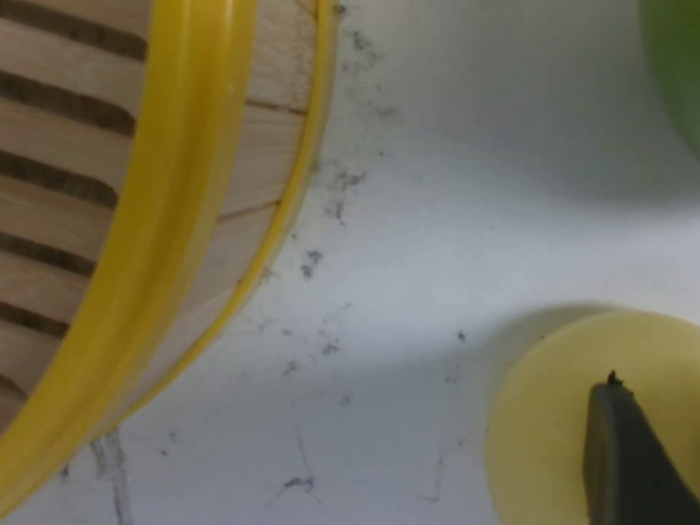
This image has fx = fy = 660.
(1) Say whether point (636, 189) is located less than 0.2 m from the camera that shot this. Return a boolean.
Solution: True
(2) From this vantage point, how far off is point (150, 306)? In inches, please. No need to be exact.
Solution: It's about 4 in away.
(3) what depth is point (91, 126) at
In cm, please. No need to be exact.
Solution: Roughly 13 cm from the viewpoint.
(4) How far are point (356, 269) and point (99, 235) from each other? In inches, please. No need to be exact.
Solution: About 2 in.
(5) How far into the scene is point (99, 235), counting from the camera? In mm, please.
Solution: Maybe 131 mm.
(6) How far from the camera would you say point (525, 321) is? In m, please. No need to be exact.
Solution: I'd say 0.15 m.
